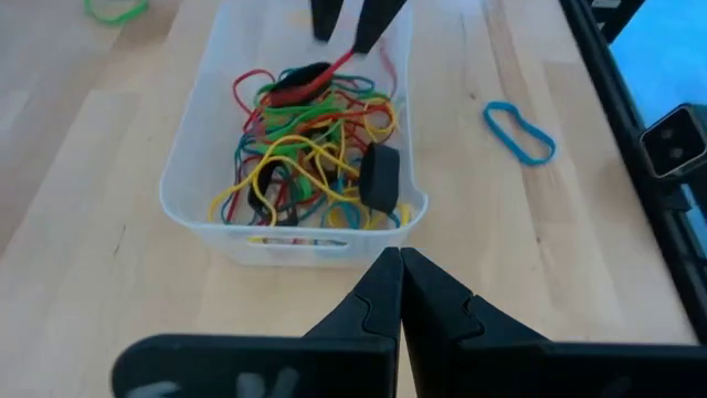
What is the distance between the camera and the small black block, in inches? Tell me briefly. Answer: 9.5 inches from the camera.
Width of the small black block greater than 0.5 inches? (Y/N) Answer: Y
